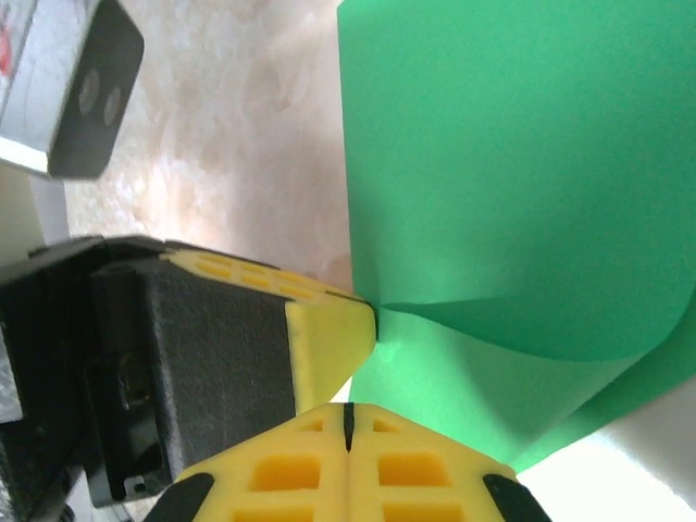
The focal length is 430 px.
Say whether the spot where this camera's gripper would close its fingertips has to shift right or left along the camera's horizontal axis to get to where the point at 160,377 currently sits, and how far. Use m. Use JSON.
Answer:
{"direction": "left", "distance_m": 0.047}

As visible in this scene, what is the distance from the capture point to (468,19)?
0.106 m

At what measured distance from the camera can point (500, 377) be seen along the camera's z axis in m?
0.110

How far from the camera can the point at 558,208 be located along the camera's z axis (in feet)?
0.311

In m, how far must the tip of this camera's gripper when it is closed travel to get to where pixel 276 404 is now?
0.026

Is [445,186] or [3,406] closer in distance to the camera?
[3,406]

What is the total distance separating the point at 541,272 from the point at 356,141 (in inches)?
2.83

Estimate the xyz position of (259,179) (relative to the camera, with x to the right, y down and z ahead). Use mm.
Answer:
(-39, -37, 186)

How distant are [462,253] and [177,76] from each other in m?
0.205

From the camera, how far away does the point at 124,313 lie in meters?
0.102

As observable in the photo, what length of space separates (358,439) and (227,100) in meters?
0.175

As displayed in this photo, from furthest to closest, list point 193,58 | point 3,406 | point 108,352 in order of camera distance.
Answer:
1. point 193,58
2. point 108,352
3. point 3,406

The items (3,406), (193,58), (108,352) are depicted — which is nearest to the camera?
(3,406)

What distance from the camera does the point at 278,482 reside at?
0.073 metres

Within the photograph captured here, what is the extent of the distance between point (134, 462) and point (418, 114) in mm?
122

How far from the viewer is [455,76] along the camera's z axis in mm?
110

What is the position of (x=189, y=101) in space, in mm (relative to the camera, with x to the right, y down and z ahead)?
(-86, -89, 230)

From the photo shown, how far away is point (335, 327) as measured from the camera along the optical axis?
0.120 m

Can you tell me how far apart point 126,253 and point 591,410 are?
12.5 centimetres

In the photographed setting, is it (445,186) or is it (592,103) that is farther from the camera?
(445,186)

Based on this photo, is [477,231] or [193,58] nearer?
[477,231]

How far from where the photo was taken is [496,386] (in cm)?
11.1

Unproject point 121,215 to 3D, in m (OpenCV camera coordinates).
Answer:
(-0.186, -0.041, 0.349)

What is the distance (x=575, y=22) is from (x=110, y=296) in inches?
4.67

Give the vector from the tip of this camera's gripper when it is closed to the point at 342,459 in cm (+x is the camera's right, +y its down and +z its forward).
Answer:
(-0.2, -0.4, -2.5)

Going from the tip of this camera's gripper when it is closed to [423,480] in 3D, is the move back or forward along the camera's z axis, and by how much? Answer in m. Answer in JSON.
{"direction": "back", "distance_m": 0.021}

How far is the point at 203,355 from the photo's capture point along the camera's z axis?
4.08 inches
